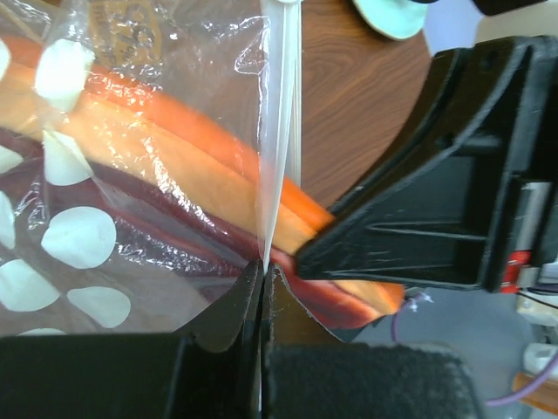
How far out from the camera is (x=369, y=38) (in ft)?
1.60

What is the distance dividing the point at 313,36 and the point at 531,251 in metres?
0.38

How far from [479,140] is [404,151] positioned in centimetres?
3.0

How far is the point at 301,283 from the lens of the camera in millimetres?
157

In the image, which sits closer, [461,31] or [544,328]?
[461,31]

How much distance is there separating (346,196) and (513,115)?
0.07 metres

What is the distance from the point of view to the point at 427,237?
0.492ft

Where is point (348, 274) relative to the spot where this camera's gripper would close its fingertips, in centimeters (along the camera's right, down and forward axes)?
(3.6, 0.3, 0.3)

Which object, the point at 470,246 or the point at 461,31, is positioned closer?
the point at 470,246

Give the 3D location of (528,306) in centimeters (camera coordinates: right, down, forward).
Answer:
(49.7, 19.2, 68.3)

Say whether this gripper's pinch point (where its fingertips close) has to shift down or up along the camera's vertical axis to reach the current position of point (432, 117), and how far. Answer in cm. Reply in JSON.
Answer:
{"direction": "up", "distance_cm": 6.6}

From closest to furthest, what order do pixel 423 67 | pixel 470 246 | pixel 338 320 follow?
pixel 470 246, pixel 338 320, pixel 423 67

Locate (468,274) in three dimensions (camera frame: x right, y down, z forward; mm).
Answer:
(82, 28, 149)

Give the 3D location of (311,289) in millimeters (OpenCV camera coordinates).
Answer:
(13, 36, 160)

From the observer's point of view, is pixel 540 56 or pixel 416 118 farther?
pixel 416 118

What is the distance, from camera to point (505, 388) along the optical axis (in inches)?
26.14

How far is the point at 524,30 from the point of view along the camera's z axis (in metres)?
0.14

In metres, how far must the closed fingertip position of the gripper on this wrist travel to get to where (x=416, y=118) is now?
0.10

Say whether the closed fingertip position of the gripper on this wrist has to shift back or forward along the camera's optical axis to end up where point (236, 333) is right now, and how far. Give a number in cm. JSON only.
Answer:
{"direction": "back", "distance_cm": 7.3}

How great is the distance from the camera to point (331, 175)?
1.432 ft

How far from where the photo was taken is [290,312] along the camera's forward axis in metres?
0.09

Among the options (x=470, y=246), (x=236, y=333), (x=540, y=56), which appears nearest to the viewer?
(x=236, y=333)

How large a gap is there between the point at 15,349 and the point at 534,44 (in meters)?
0.16

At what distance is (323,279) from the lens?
0.499 ft

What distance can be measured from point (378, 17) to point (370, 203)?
44.1 centimetres

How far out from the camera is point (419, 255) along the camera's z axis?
0.503 feet

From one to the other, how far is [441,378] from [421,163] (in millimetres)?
115
